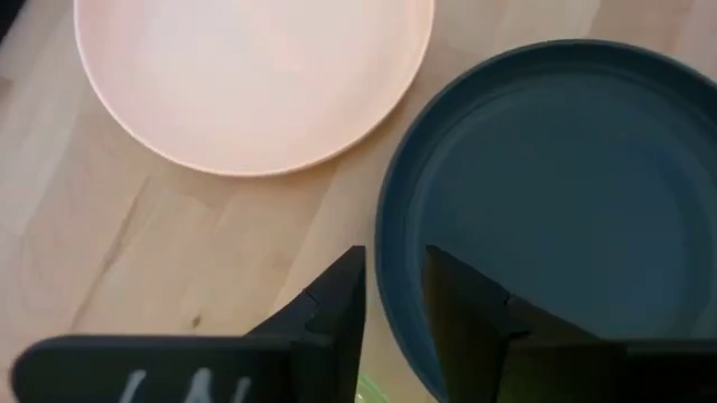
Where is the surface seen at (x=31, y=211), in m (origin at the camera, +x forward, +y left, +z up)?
(0.192, 0.177, -0.003)

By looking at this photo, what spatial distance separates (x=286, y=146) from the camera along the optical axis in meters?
0.189

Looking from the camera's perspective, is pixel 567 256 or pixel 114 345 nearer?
pixel 114 345

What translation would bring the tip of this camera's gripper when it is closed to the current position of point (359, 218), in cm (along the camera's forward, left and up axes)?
(8.1, 1.1, 1.2)

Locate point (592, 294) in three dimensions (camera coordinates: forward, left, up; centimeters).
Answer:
(18.2, -11.7, -4.5)

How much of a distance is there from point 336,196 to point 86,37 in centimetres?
15.3

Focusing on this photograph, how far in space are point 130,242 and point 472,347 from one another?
7.35 inches

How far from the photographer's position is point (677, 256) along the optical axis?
182 mm

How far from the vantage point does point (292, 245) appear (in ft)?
0.623

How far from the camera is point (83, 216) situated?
0.192 meters

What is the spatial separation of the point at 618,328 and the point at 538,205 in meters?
0.072

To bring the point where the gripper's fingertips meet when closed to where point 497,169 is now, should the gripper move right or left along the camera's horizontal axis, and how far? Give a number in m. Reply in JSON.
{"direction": "right", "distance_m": 0.059}

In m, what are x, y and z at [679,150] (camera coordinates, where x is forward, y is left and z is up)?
(0.185, -0.164, 0.028)

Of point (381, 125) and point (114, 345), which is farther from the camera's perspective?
point (381, 125)

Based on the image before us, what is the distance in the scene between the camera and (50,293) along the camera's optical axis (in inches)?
7.42

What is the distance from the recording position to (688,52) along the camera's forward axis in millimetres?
198

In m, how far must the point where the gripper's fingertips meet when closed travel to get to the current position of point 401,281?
0.065

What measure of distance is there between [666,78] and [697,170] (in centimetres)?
5.0

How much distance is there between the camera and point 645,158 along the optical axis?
188mm

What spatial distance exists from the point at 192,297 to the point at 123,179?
74 millimetres

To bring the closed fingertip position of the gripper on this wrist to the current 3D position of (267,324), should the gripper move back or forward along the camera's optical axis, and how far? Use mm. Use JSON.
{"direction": "back", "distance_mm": 46}

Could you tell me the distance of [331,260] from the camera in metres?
0.189

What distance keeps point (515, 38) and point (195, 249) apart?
0.208 meters

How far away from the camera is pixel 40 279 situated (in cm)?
18.9

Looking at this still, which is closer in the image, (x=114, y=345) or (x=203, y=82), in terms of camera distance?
(x=114, y=345)
